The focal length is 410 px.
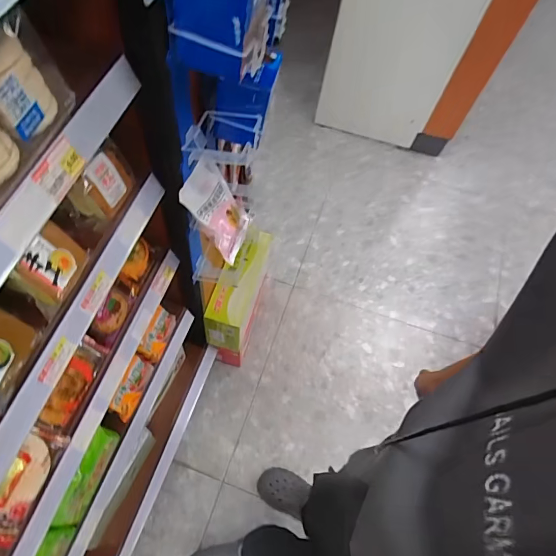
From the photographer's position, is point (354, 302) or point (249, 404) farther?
point (354, 302)

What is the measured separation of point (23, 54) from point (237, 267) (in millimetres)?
871

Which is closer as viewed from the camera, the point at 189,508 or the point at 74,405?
the point at 74,405

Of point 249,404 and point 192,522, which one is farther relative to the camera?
point 249,404

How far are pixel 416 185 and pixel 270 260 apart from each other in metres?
0.97

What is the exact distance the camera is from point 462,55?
201.6 centimetres

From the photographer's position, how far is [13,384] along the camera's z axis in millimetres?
470

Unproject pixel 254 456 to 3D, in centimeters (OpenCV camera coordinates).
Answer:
(-8.6, 62.1, 137.1)

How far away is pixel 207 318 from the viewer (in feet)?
3.88

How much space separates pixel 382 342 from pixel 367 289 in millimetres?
242

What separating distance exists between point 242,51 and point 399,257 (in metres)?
1.58

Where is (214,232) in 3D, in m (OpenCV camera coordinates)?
(-0.114, -0.078, 0.708)

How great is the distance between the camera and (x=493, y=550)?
0.740ft

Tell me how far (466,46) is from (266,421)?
1.86m

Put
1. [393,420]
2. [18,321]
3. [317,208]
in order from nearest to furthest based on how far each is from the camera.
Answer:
1. [18,321]
2. [393,420]
3. [317,208]

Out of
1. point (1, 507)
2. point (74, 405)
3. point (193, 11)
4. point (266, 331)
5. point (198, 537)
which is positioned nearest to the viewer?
point (193, 11)

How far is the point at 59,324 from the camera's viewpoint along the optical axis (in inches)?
20.37

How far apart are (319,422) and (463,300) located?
2.838 ft

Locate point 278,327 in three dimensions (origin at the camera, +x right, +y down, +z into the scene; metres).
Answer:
(-0.006, 0.208, 1.673)

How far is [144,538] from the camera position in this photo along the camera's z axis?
1.21 metres

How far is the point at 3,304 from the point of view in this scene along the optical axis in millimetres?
476

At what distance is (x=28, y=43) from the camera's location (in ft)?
1.22

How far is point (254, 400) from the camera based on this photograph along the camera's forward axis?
1.46 meters
